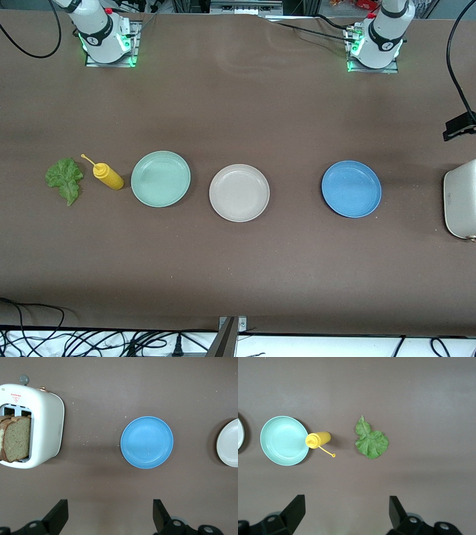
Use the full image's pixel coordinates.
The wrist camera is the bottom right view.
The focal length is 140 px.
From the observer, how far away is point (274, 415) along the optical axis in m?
0.572

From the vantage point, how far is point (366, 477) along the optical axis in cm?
59.7

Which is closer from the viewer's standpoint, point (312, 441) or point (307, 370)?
point (312, 441)

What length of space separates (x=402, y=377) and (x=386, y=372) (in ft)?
0.199

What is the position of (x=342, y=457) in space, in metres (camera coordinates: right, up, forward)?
(-0.062, -0.043, 0.588)

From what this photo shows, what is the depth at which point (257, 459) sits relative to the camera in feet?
1.992

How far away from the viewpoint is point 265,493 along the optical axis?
63.1 cm

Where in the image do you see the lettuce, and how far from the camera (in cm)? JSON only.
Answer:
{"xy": [371, 439], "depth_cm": 56.2}

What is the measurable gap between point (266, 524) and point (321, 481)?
20.78 inches

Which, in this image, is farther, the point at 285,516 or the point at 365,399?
the point at 365,399

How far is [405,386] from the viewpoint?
531mm

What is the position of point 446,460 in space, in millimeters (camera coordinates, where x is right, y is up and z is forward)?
(352, -56, 568)

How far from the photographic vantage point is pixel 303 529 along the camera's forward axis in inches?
25.74

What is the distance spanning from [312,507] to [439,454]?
0.579 m

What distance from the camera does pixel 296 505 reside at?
0.129 m

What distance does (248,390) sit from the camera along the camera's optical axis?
1.842 feet

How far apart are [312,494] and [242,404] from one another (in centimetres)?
46.2

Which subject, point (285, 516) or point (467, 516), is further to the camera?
point (467, 516)
